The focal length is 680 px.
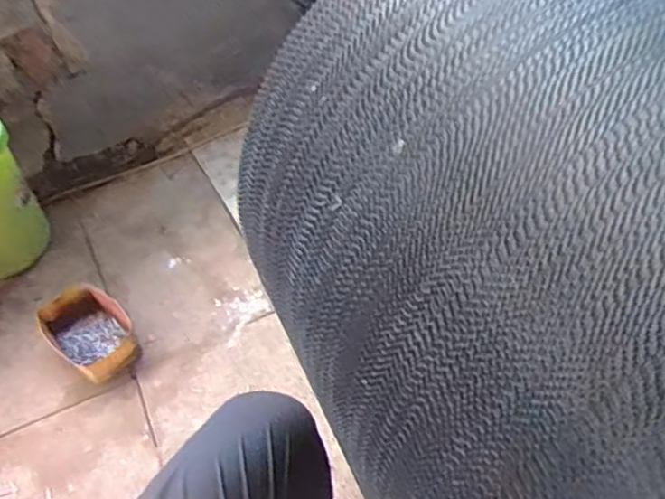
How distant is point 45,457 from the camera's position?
1067 millimetres

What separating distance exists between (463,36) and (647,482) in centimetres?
34.7

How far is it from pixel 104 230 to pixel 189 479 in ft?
2.582

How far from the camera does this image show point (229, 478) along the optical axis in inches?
26.00

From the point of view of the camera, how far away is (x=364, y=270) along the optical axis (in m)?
0.536

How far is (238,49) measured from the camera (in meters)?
1.476

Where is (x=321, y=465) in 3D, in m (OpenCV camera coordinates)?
(-0.011, 0.213, 0.672)

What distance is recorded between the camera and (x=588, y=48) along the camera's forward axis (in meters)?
0.478

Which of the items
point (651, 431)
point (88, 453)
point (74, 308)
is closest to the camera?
point (651, 431)

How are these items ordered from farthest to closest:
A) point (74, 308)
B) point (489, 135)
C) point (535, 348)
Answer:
point (74, 308) → point (489, 135) → point (535, 348)

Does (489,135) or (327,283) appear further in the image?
(327,283)

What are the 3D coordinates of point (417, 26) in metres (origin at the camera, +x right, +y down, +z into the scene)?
(0.071, -0.185, 0.564)

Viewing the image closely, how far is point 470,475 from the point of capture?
1.412 ft

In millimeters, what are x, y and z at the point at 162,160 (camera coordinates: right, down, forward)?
(-359, -188, 1436)

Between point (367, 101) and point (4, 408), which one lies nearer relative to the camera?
point (367, 101)

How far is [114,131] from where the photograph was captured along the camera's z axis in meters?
1.440

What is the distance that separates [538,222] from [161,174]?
1.116 meters

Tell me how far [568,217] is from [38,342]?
1.022m

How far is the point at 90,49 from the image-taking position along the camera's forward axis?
1.352 meters

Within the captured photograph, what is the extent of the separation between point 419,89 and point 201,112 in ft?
3.418

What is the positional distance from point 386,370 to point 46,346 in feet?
2.832

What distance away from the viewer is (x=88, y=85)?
54.23 inches

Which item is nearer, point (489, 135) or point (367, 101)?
point (489, 135)
